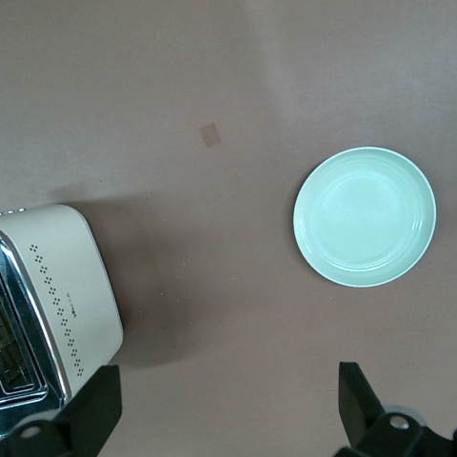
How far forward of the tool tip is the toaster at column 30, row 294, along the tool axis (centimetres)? Roughly 22.4cm.
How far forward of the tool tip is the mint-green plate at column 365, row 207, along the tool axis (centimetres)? Roughly 37.2cm.
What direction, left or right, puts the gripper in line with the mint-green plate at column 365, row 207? Pretty sure it's right.
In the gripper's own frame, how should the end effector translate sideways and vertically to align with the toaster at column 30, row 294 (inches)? Shift 9.0in to the left and 0.9in down.
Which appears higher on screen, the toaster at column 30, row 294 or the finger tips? The toaster at column 30, row 294 is higher in the picture.
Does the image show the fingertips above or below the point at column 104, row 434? In the image, the fingertips are above the point at column 104, row 434.
